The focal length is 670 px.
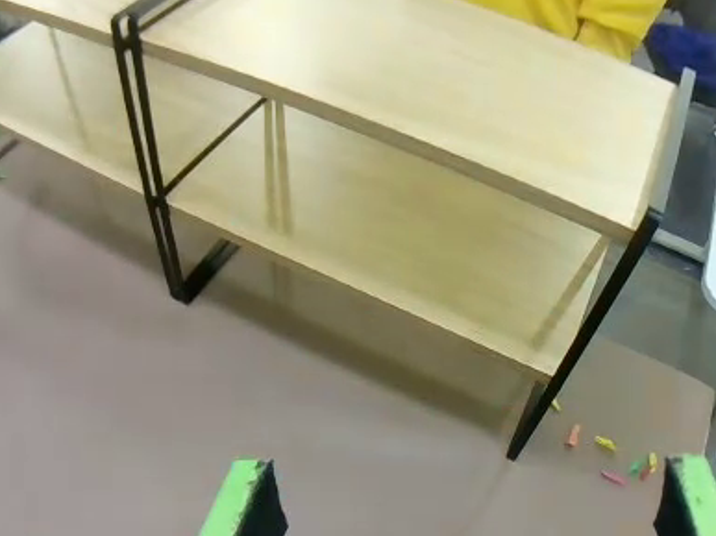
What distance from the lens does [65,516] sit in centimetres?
56.6

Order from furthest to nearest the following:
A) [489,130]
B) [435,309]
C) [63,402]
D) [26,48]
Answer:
[26,48] → [63,402] → [435,309] → [489,130]

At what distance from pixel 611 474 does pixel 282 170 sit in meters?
0.45

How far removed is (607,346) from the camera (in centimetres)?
71.8

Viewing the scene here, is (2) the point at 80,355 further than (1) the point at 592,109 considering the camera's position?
Yes

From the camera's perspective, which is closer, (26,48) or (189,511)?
(189,511)

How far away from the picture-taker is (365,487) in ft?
1.97

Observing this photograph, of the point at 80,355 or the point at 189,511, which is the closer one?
the point at 189,511

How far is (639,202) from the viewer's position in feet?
1.29

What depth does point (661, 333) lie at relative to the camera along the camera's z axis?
5.368 ft

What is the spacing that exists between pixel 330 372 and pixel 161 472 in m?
0.20

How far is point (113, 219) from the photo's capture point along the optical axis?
32.77 inches

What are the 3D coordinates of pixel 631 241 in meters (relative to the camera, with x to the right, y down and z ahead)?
(0.164, -0.017, 0.381)

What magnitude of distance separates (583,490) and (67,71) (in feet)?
2.58

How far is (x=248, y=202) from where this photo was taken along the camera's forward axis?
2.124 feet

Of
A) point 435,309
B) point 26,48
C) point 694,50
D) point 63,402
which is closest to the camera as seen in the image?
point 435,309

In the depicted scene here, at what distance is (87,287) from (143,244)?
89 mm

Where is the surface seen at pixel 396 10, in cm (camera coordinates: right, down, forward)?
(2.8, -21.5, 53.1)

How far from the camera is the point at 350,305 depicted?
2.456 ft

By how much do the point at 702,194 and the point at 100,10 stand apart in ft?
6.03

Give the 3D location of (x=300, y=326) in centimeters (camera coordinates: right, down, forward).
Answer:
(-6.3, 6.3, 72.7)

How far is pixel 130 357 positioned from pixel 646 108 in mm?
558

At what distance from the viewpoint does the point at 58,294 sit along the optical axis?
74.7cm
